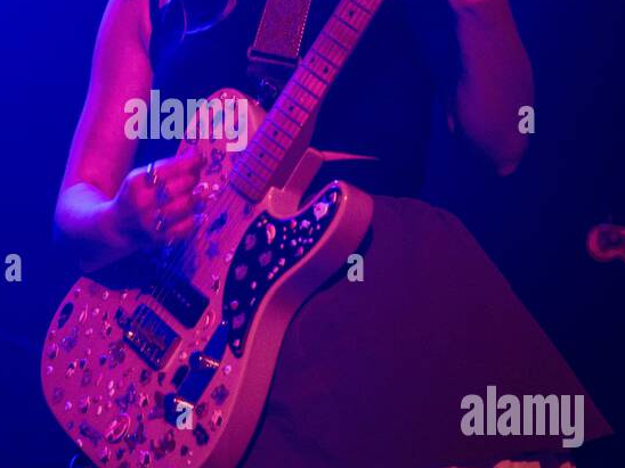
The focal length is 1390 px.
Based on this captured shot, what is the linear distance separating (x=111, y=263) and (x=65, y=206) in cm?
19

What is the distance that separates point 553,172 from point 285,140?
624 millimetres

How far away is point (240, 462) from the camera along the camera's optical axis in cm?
265

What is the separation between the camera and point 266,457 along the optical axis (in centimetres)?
270

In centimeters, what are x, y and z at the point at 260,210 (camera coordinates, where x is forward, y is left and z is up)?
(266, 10, 5)

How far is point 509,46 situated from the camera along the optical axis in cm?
283

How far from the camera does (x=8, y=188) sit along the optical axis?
3003 mm

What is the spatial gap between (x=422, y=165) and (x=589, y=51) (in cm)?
45

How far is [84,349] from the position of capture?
2.83m

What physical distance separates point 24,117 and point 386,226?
849mm

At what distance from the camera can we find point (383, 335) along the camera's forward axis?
108 inches

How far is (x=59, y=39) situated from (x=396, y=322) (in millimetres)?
965

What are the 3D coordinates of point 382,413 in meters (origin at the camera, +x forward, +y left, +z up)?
(2.72, -0.13, -0.35)

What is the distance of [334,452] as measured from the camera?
2707 millimetres

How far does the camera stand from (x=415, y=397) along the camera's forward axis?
8.98ft

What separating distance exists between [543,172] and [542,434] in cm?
55

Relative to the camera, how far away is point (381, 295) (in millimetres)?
2730

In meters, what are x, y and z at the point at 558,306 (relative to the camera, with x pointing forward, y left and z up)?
(2.96, -0.51, -0.15)
